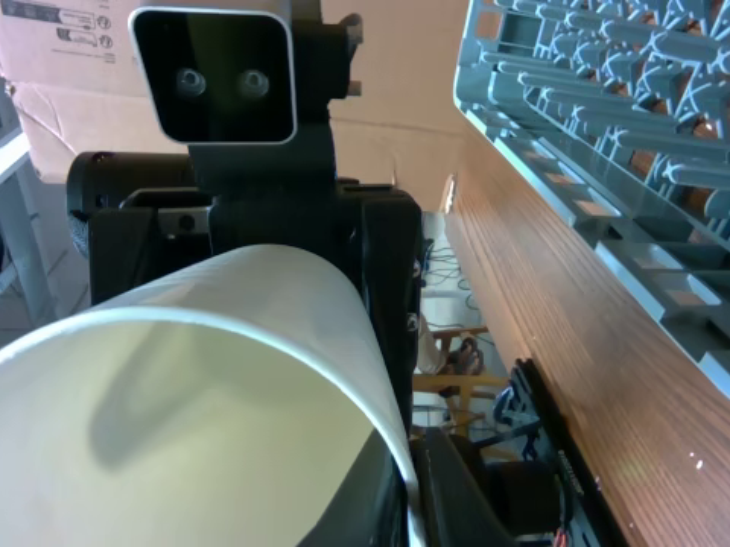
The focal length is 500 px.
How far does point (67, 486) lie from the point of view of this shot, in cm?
Close to 10.5 cm.
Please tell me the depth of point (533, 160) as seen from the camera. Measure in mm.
The depth is 381 mm.
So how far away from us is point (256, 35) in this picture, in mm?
It's roughly 139 mm from the lens.
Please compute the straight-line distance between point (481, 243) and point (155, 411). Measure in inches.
25.0 in or so.
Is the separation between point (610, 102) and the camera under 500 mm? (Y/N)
Y
